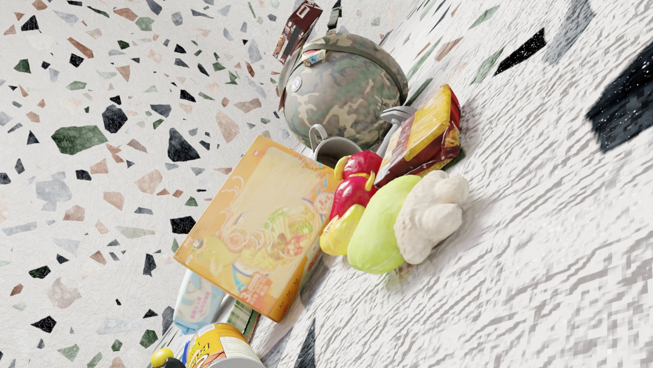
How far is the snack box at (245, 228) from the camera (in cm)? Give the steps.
Endpoints: (307, 157), (225, 291)
Actual size: about 20.3 cm
Apparent size = sqrt((307 - 225)^2 + (291 - 157)^2) = 157 px
Focal length: about 470 px
Depth = focal length * actual size / apparent size = 470 * 20.3 / 157 = 60.8 cm
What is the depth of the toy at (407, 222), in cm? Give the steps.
Endpoints: (356, 269), (458, 175)
Actual size: about 10.5 cm
Apparent size = sqrt((458 - 356)^2 + (269 - 175)^2) = 139 px
Depth = focal length * actual size / apparent size = 470 * 10.5 / 139 = 35.5 cm
